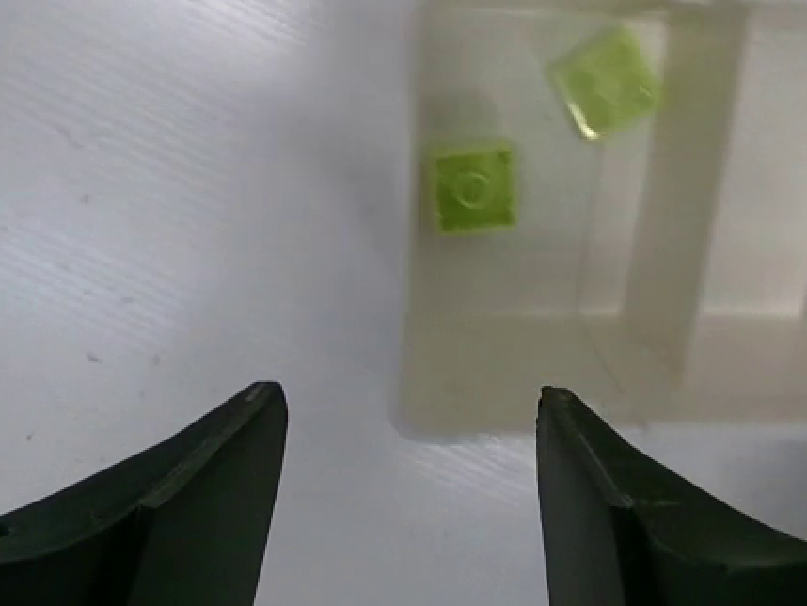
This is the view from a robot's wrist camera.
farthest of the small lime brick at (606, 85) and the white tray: The white tray
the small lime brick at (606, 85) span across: 3.3 centimetres
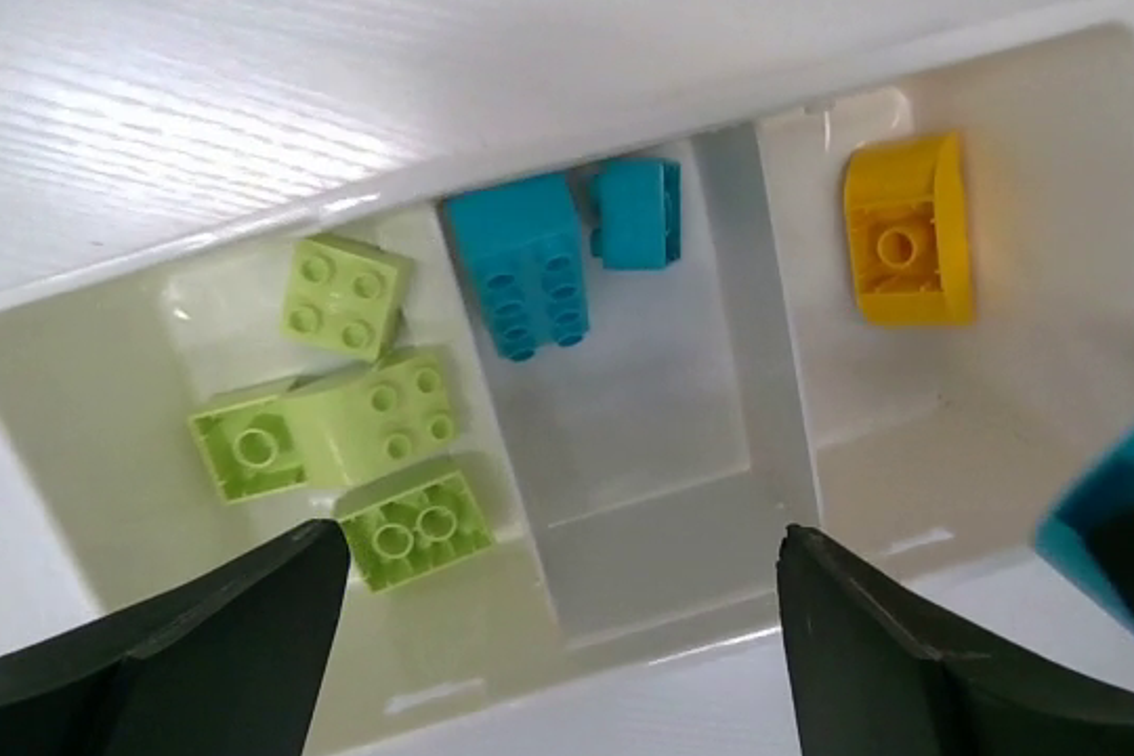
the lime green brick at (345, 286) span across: 3.3 centimetres
